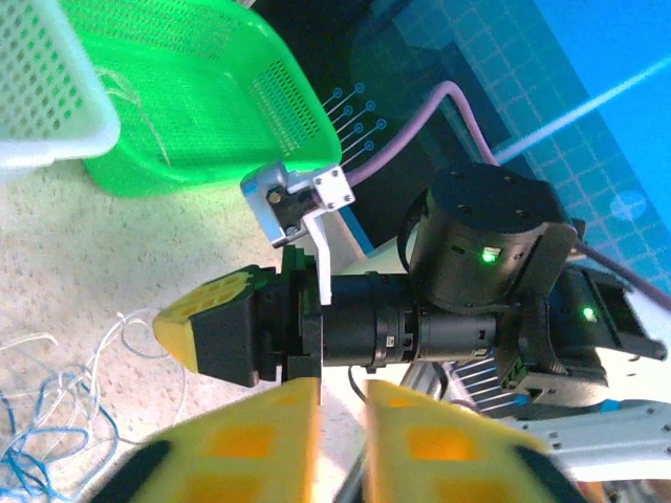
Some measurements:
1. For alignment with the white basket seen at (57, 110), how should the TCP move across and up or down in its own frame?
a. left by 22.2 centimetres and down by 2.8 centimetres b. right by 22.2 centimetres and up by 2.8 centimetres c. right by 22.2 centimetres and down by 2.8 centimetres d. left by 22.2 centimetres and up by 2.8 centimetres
d
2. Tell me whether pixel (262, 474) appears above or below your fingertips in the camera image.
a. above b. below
b
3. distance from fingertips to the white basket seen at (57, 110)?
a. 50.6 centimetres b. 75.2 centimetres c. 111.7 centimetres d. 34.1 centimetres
d
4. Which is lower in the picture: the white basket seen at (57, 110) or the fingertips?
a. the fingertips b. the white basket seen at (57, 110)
a
